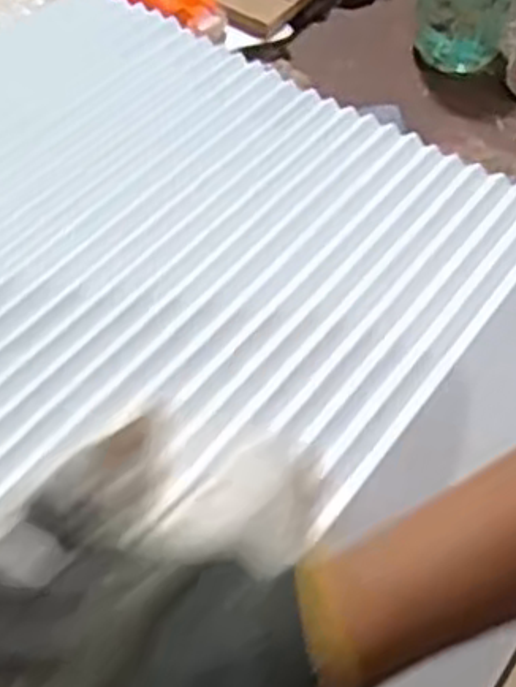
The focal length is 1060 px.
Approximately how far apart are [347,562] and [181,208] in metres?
0.275

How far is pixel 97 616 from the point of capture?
463 millimetres

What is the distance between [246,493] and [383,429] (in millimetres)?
84

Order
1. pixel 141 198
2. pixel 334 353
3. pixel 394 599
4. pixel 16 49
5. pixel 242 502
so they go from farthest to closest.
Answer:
pixel 16 49 → pixel 141 198 → pixel 334 353 → pixel 242 502 → pixel 394 599

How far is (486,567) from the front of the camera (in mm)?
432

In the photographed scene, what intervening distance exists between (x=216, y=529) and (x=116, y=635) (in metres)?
0.063

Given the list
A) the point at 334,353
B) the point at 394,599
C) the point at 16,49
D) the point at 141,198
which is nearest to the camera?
the point at 394,599

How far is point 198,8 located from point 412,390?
43.9cm

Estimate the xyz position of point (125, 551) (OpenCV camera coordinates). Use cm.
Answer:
(-5.8, 9.1, 50.0)

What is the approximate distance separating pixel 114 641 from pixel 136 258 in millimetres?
234

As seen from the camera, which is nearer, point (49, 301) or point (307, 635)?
point (307, 635)

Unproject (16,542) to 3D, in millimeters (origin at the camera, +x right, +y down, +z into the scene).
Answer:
(-107, 87, 506)

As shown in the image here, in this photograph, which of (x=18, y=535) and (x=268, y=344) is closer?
(x=18, y=535)

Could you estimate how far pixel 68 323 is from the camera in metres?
0.591

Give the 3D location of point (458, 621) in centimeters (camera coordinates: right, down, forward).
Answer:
(7.9, 10.7, 43.5)

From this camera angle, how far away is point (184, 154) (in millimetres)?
686

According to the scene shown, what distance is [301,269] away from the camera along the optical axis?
2.039 feet

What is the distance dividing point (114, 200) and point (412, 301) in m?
0.194

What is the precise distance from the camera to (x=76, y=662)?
455 millimetres

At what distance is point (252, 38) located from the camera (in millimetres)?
897

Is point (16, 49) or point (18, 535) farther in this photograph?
point (16, 49)

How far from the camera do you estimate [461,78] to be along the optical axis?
0.893 m

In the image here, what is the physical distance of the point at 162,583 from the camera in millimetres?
468
